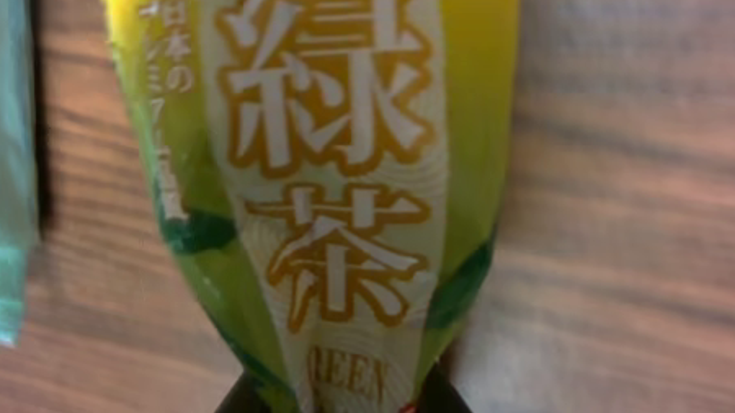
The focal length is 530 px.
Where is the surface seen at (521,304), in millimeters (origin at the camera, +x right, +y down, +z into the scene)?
(34, 22, 121)

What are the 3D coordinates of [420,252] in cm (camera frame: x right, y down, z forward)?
(0.7, 0.6, 6.9)

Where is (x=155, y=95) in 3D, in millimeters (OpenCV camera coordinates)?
(-28, -14, 67)

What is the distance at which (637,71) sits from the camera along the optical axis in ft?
0.332

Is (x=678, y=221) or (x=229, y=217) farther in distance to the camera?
(x=678, y=221)

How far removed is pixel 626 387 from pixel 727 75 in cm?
6.9

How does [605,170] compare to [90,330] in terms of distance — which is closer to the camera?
[605,170]

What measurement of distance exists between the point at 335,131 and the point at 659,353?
0.311 feet

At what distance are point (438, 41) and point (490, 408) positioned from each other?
3.79 inches

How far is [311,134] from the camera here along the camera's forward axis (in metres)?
0.066

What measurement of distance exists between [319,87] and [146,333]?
10.6cm

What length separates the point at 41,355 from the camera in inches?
5.97

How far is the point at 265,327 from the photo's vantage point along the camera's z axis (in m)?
0.067

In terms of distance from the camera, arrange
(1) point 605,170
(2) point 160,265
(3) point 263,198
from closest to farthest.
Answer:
(3) point 263,198 → (1) point 605,170 → (2) point 160,265

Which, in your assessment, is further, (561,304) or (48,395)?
(48,395)

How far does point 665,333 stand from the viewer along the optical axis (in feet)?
0.384

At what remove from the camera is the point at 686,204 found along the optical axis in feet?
0.353

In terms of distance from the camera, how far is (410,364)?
0.227 ft

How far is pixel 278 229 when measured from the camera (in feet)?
0.219

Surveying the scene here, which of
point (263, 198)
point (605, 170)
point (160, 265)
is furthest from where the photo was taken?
point (160, 265)

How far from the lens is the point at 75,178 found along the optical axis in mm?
130

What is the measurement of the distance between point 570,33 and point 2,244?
0.132 metres

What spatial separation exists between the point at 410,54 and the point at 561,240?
6.6cm
